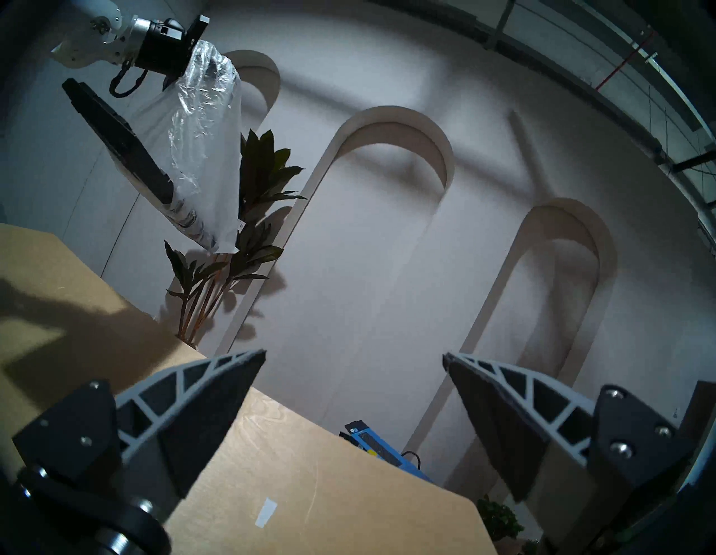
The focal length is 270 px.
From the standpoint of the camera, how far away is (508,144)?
5.301ft

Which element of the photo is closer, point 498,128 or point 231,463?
point 231,463

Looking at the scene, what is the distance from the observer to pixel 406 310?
5.215 ft

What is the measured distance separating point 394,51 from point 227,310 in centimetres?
207.5

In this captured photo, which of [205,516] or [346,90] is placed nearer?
[205,516]

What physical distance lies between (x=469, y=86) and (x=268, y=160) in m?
1.42

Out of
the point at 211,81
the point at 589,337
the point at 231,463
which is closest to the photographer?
the point at 231,463

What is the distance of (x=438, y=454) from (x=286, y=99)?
8.480ft

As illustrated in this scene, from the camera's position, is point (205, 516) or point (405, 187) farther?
point (405, 187)

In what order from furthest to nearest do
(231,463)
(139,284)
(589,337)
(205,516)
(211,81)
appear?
1. (139,284)
2. (589,337)
3. (211,81)
4. (231,463)
5. (205,516)

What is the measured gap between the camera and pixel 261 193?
1512 millimetres

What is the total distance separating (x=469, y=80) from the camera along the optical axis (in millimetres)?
1663

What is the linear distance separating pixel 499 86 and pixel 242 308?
89.92 inches

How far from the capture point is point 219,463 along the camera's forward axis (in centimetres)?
30.1

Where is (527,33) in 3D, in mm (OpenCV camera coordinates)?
(1753, -2453, 2125)

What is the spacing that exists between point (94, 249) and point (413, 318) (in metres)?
2.45

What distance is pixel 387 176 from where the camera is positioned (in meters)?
1.83

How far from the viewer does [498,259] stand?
157.2cm

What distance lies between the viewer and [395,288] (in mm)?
1600

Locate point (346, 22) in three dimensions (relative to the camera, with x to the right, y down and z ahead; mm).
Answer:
(-60, -1897, 1744)

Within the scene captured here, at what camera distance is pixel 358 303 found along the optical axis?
5.861 feet

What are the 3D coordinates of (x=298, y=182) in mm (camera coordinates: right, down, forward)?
(-347, -590, 1665)

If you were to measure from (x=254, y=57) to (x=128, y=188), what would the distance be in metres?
1.39
